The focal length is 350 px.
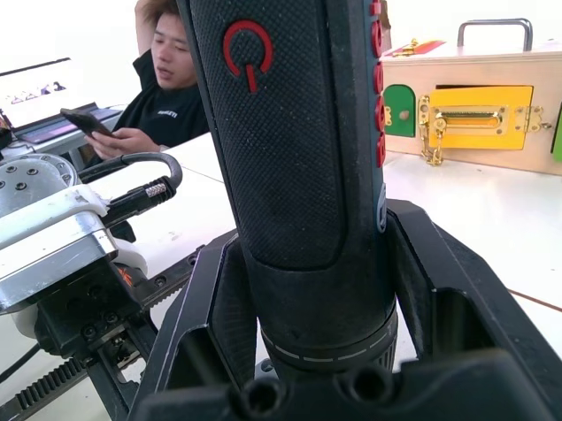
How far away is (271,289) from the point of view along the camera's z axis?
0.251ft

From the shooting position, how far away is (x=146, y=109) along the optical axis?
945mm

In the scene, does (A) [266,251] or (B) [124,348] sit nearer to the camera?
(A) [266,251]

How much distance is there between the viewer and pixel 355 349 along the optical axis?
81mm

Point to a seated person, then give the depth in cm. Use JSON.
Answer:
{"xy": [162, 81], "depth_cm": 91.6}

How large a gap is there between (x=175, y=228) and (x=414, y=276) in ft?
1.053

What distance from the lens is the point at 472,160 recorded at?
0.401 m

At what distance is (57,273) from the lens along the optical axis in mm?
121

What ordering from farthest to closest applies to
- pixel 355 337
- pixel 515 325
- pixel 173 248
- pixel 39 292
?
pixel 173 248
pixel 39 292
pixel 355 337
pixel 515 325

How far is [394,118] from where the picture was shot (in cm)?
43.3

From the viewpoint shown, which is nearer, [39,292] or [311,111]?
[311,111]

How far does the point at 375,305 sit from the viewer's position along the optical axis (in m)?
0.079

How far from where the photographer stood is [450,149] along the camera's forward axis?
409 millimetres

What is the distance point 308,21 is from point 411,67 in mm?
396

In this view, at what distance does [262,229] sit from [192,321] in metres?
0.022

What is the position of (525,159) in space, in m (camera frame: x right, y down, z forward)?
(0.261, -0.054, 0.366)

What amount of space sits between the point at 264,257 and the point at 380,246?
2.5 cm

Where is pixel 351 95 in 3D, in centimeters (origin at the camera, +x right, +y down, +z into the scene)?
(1.2, -1.9, 5.7)
